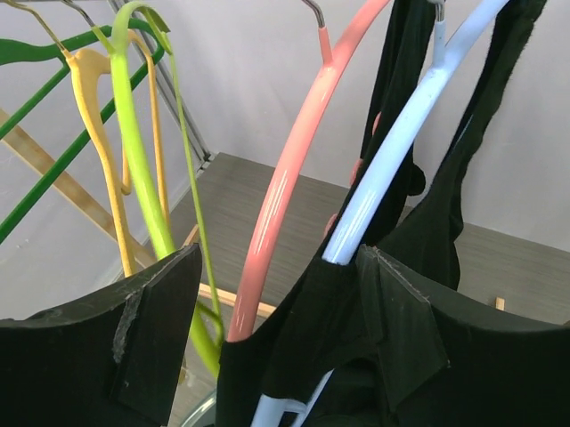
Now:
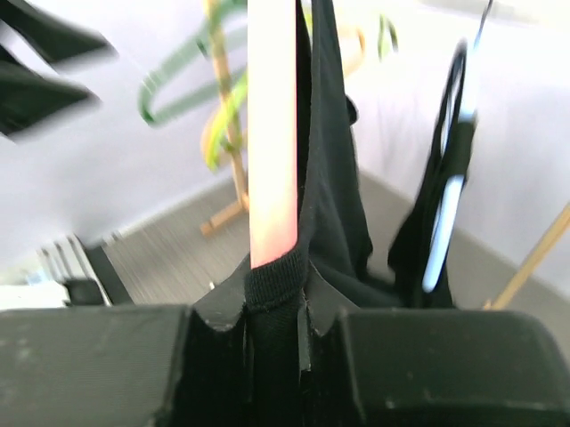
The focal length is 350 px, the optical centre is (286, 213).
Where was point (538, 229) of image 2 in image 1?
[526, 194]
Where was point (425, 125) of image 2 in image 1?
[349, 108]
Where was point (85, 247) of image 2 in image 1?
out of view
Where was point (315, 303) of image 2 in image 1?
on the gripper
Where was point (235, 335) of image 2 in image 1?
on the gripper
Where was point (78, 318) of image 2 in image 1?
on the gripper
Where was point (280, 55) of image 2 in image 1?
moved
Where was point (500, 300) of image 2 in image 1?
hidden
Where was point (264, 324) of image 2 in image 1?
on the gripper
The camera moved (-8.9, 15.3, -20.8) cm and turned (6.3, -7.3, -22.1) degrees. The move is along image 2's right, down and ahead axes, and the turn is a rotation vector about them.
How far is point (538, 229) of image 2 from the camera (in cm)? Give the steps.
In image 1: (526, 194)
Lens distortion: small
With the camera's turn undone = (526, 194) rotated by (-6.3, 7.3, 22.1) degrees = (582, 344)
Parallax in y = 344 − 229 = 115 px
Pixels from centre = 344 − 213 = 131 px
Depth = (focal length × move down − pixels from centre × move ahead) / parallax = (350 × 15.3 − 131 × (-20.8)) / 115 = (5355 − (-2724.8)) / 115 = 8079.8 / 115 = 70.3 cm
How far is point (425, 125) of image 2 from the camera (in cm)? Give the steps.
In image 1: (349, 108)
Lens distortion: small
With the camera's turn undone = (349, 108) rotated by (-6.3, 7.3, 22.1) degrees = (422, 185)
Parallax in y = 185 − 125 = 60 px
Pixels from centre = 185 − 213 = -28 px
Depth = (focal length × move down − pixels from centre × move ahead) / parallax = (350 × 15.3 − (-28) × (-20.8)) / 60 = (5355 − 582.4) / 60 = 4772.6 / 60 = 79.5 cm
